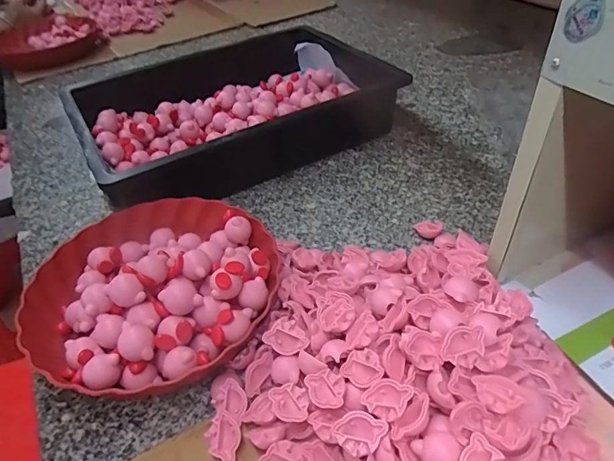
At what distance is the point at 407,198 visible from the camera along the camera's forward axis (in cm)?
57.7

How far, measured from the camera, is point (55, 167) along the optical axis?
0.683m

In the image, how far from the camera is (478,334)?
1.075ft

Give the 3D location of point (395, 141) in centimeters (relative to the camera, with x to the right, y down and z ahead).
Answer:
(13.2, -13.3, 67.5)

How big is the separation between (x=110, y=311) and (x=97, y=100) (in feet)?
1.325

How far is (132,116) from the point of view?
0.718m

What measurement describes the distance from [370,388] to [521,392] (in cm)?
10.3

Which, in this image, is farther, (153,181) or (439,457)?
(153,181)

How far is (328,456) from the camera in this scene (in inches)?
13.11

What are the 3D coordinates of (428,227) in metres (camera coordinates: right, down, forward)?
(0.140, -0.003, 0.516)

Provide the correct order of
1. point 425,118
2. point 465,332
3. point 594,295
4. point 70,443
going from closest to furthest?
1. point 465,332
2. point 70,443
3. point 594,295
4. point 425,118

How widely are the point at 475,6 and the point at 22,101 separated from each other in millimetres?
1010

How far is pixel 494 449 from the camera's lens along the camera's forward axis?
11.40 inches

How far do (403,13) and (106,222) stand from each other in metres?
0.900

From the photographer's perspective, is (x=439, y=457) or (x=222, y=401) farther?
(x=222, y=401)

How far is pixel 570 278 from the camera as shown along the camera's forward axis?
0.443 metres

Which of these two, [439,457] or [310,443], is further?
[310,443]

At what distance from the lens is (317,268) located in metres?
0.474

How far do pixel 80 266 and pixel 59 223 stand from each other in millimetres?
136

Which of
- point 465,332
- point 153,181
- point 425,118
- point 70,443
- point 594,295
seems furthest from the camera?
point 425,118

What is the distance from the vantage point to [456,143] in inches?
26.16

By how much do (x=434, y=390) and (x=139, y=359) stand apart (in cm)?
23.5

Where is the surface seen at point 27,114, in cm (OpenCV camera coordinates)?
(-49.7, -20.7, 80.2)
